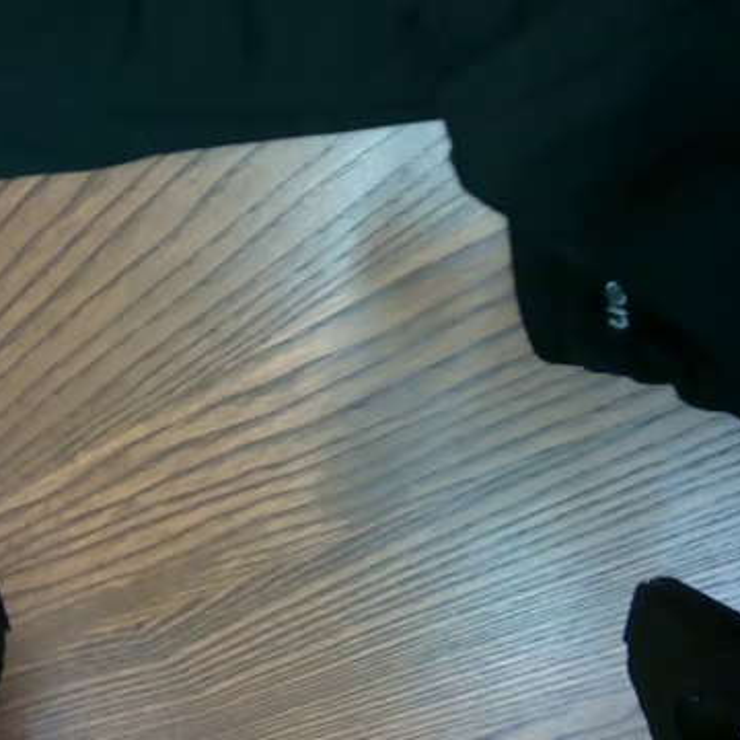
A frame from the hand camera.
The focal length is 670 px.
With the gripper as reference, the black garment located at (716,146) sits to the right.
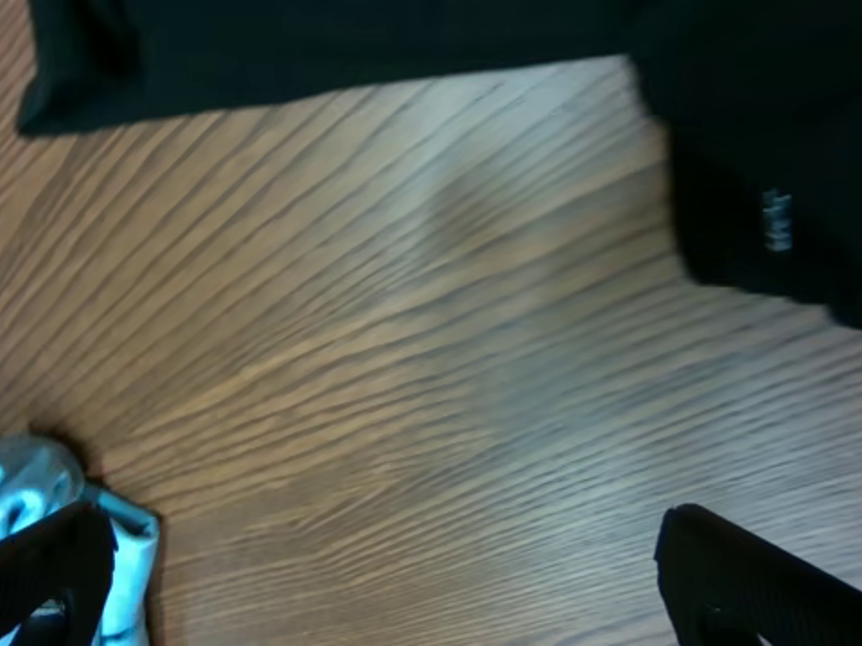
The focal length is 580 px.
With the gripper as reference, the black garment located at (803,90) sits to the right.
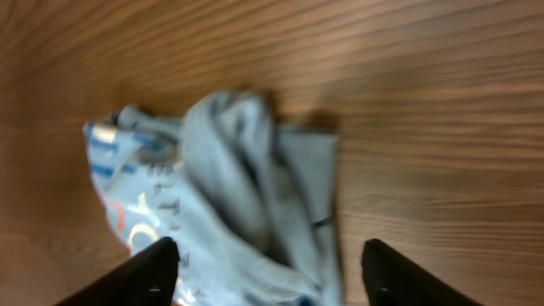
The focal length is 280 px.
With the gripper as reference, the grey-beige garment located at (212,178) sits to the left.
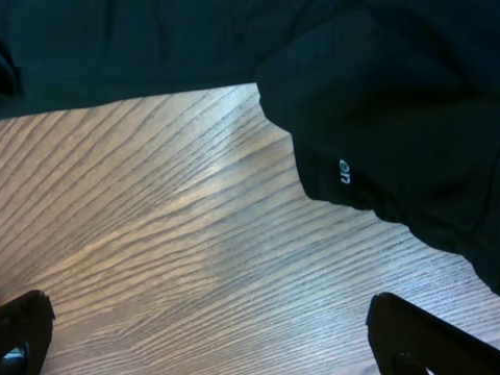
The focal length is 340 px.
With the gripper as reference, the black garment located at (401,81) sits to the right.
